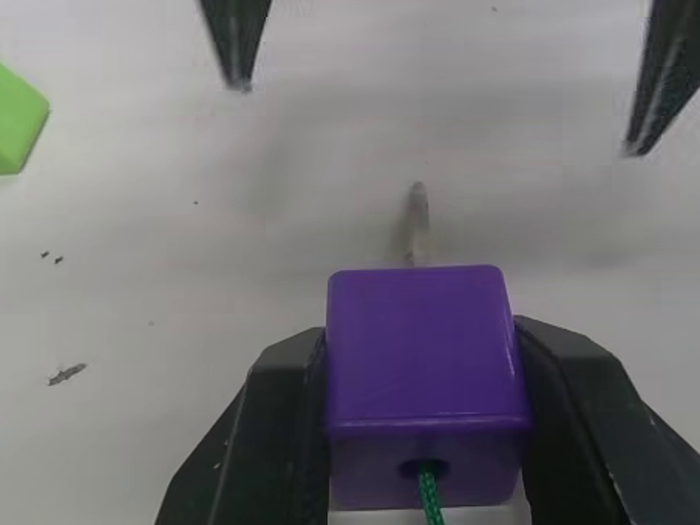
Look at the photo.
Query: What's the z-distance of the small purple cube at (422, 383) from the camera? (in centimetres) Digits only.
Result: 8.3
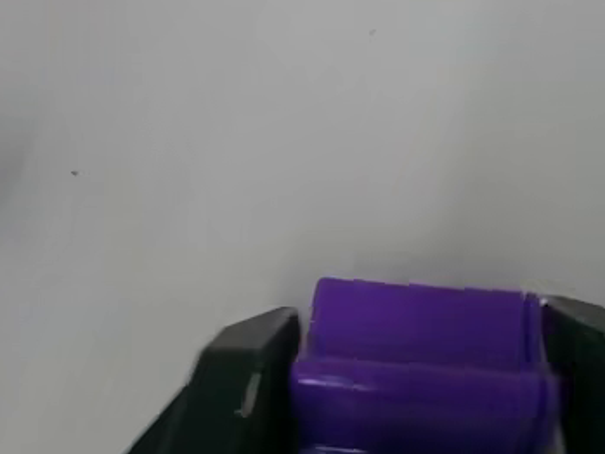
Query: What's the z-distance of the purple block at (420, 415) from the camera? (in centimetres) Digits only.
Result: 7.4
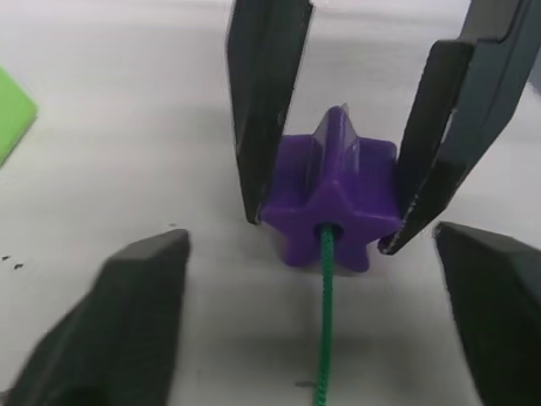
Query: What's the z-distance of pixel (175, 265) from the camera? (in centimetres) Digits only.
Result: 8.2
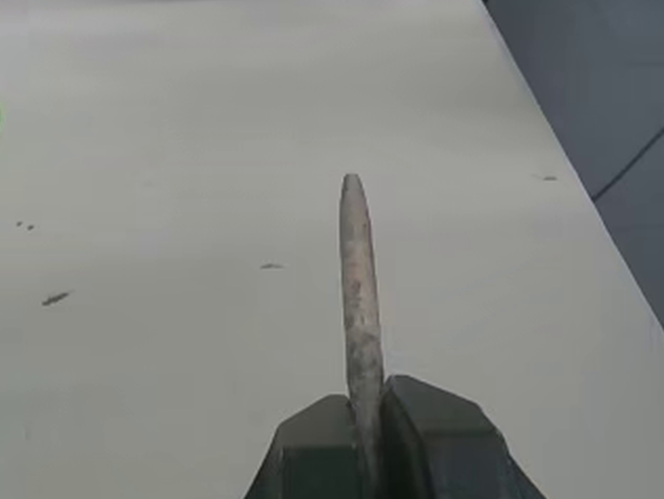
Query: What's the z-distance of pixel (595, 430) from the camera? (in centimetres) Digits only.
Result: 20.2
